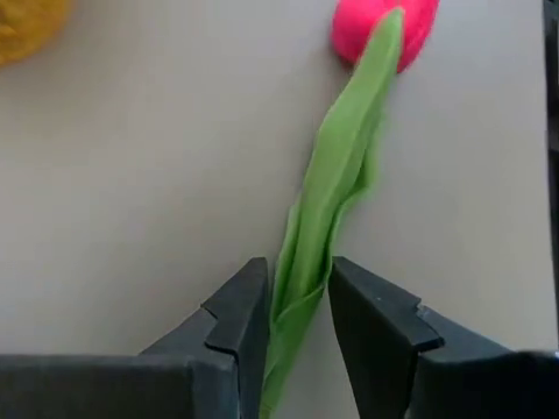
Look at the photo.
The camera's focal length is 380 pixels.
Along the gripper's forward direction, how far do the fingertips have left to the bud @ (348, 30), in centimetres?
3.3 centimeters
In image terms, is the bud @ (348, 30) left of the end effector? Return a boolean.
false
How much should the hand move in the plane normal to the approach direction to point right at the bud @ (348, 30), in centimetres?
1.7 centimeters right, 6.9 centimeters up
